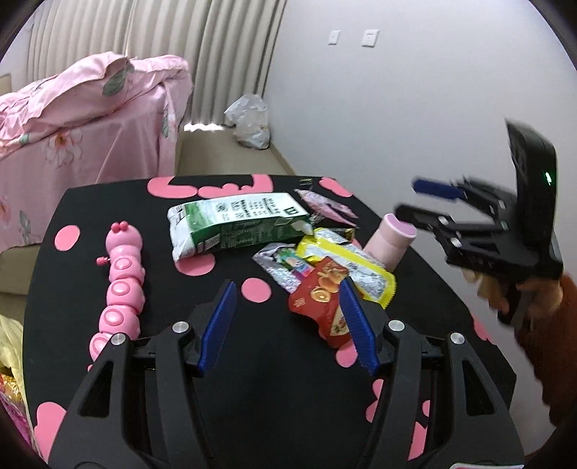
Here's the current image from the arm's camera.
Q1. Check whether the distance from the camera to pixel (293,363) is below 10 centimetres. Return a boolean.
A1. false

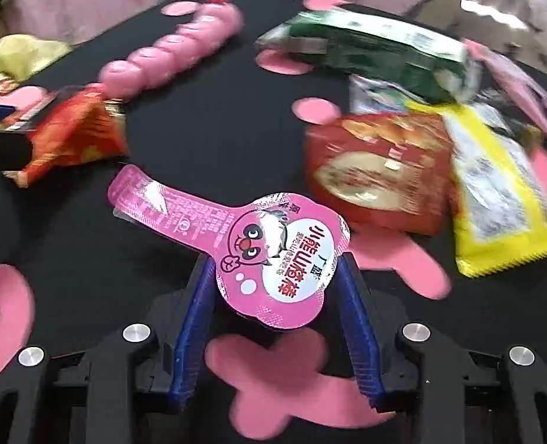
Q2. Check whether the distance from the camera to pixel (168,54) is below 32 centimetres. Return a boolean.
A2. true

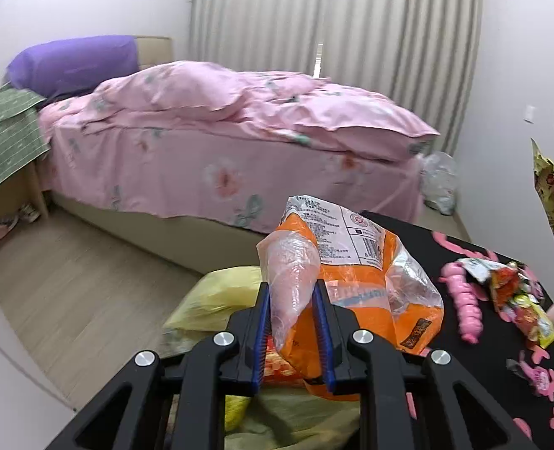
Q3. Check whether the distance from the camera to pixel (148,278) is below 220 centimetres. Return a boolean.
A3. true

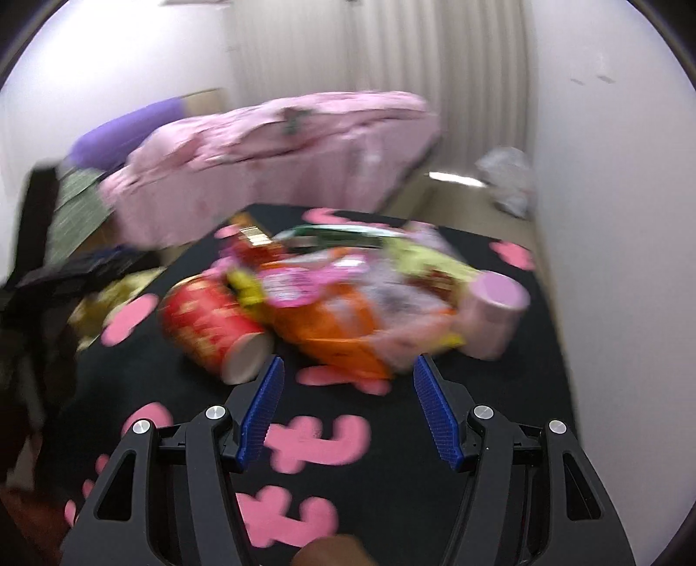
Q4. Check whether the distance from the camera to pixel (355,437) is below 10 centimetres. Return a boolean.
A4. false

